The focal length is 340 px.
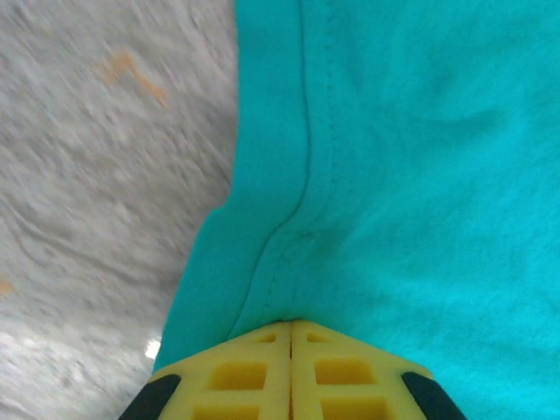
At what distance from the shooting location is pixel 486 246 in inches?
3.67

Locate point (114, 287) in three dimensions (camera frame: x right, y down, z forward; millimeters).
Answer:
(-43, 20, 87)

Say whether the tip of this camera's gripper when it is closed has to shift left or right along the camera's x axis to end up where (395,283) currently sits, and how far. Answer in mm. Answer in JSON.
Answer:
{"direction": "right", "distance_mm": 29}

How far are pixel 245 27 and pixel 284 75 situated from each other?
1.3cm

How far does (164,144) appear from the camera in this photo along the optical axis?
0.079m

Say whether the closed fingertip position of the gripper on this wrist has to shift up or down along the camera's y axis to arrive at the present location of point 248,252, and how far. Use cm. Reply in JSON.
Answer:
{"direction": "up", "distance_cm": 2.5}

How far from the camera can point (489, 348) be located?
102mm

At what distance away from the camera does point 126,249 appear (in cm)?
8.5

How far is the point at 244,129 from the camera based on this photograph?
0.260 feet

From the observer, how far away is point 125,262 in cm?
8.5

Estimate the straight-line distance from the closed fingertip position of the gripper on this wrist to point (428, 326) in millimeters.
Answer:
40

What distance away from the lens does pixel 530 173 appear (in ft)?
0.293

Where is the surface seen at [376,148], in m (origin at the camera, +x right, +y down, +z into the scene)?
(0.022, -0.015, 0.083)

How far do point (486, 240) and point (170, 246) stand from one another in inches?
3.30

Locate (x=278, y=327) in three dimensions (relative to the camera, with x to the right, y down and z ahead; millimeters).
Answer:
(-1, 28, 83)

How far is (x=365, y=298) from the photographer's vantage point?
0.301 feet

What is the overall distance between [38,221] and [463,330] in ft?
0.383

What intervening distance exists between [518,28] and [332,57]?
4.5cm

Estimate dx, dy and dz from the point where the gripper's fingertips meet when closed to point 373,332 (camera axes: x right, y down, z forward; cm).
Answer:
(2.3, -0.1, 0.2)

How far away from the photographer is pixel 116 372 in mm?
93

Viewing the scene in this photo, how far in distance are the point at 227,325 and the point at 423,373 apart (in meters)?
0.048

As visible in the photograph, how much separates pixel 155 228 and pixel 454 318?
86 millimetres

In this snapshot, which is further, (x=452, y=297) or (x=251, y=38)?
(x=452, y=297)
